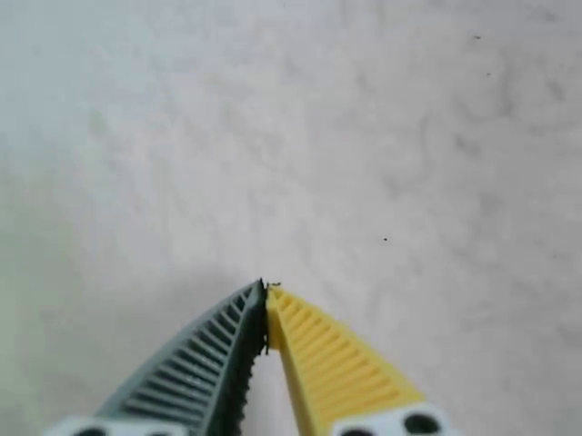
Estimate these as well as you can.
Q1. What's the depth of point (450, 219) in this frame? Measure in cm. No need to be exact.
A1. 15 cm.

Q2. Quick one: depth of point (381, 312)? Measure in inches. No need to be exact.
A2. 6 in.

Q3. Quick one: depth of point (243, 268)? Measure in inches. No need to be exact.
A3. 6 in.

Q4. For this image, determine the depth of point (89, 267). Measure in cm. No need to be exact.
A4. 16 cm.

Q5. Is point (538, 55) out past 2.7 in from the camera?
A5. Yes.

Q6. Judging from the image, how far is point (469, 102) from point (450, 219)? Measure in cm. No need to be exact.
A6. 5 cm.

